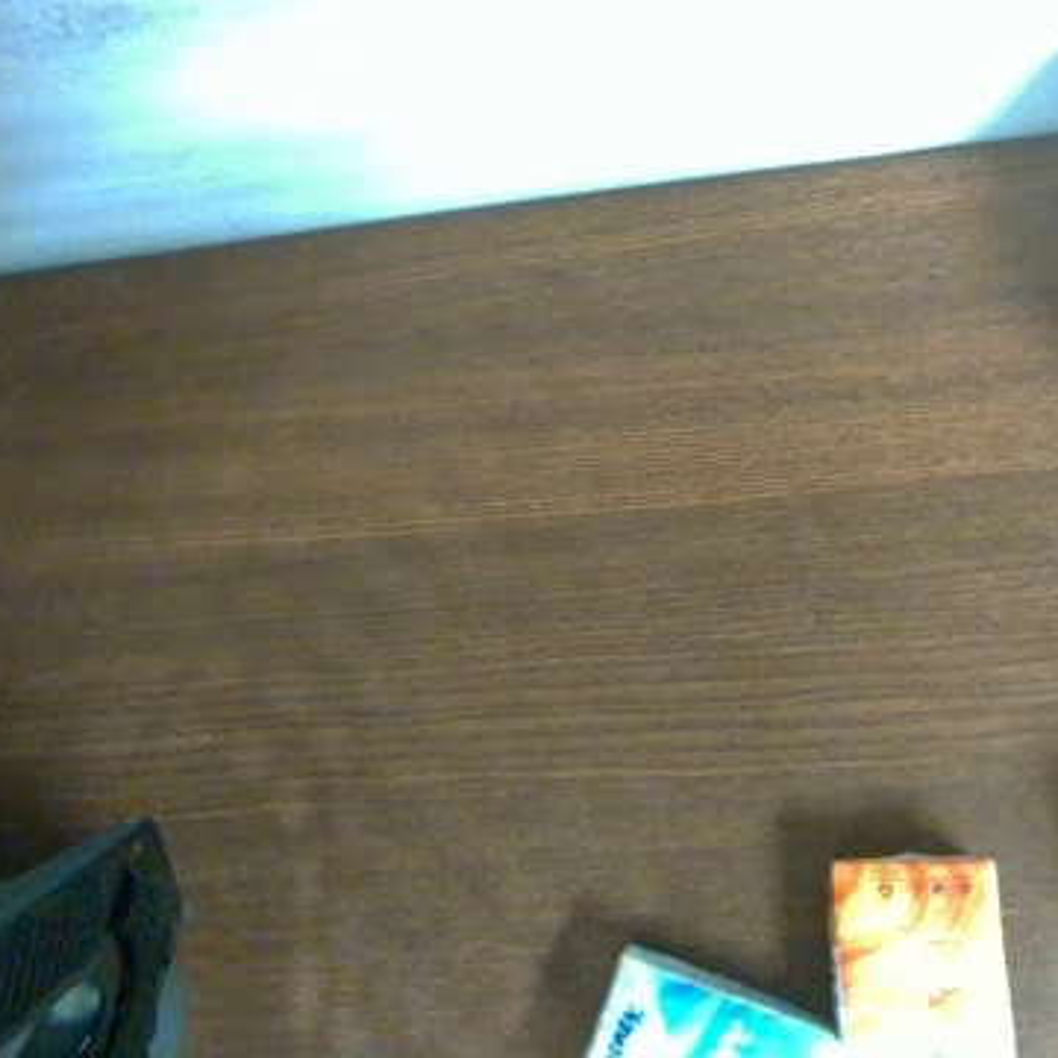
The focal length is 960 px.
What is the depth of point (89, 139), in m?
0.380
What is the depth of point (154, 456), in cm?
41.6
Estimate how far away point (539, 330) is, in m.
0.412
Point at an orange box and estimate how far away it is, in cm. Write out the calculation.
Pixel: (924, 988)
Edges: (835, 966), (1004, 953)
Size in the image = sqrt((1004 - 835)**2 + (966 - 953)**2) = 169 px
True size ~ 5.4 cm
Distance = focal length * true size / size in the image = 960 * 5.4 / 169 = 30.7 cm
